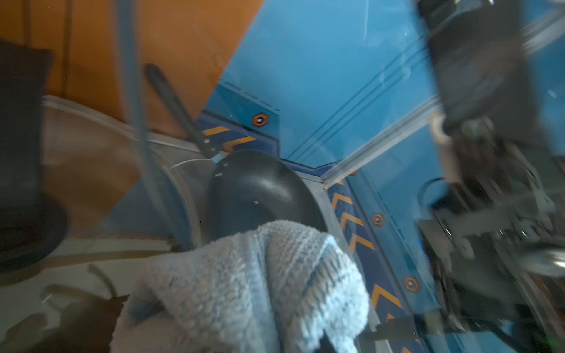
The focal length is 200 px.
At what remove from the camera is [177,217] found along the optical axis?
27.5cm

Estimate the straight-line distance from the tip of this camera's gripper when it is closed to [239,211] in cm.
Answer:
35.6

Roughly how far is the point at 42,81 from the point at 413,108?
81.7cm

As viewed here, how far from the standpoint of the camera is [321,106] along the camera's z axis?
520 mm

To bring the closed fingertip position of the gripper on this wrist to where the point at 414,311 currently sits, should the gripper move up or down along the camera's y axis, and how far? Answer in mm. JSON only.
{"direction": "down", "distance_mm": 342}

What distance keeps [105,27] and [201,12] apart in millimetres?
132

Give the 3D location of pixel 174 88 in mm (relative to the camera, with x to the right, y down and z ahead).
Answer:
(-190, -148, 368)

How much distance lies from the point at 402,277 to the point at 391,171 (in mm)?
327

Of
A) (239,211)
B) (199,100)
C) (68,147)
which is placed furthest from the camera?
(239,211)

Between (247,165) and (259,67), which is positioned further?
(247,165)

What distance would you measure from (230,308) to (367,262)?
785 mm

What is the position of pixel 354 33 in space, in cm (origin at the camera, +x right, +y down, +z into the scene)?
(15.1, -25.5, 38.2)

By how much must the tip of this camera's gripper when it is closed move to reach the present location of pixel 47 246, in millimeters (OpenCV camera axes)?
(-178, 3, 58)

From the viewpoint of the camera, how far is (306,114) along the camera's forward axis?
1.731ft

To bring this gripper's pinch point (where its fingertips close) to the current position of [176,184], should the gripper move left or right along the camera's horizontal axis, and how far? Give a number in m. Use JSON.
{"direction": "left", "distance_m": 0.143}

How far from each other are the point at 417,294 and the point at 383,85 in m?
0.583

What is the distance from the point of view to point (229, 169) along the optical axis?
0.412 metres

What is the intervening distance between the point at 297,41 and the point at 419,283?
27.82 inches

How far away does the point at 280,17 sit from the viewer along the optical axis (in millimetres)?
324

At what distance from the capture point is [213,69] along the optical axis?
14.21 inches

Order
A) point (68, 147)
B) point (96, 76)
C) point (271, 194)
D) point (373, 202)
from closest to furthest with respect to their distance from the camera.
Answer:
point (68, 147), point (96, 76), point (271, 194), point (373, 202)

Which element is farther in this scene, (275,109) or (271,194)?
(271,194)

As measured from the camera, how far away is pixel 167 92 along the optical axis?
0.328 m

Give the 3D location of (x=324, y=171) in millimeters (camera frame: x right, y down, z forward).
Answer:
(204, -5, 840)

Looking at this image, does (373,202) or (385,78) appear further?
(373,202)

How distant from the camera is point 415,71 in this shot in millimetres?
512

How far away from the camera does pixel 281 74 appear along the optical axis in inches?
16.09
